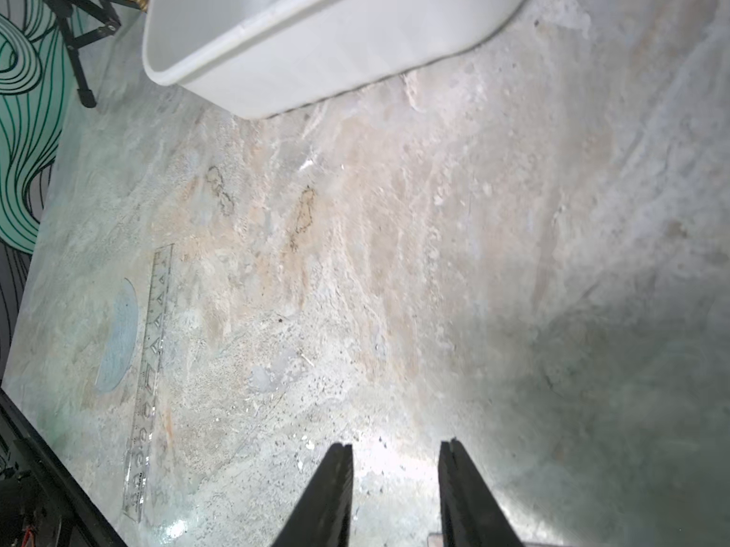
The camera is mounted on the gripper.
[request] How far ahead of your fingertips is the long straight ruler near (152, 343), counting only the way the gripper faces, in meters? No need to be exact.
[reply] About 0.15 m.
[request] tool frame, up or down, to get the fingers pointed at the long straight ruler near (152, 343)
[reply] Down.
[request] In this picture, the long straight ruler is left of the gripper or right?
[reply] Left.
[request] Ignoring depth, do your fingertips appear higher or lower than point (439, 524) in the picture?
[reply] Higher.
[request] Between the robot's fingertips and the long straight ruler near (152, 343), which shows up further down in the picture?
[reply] The robot's fingertips.
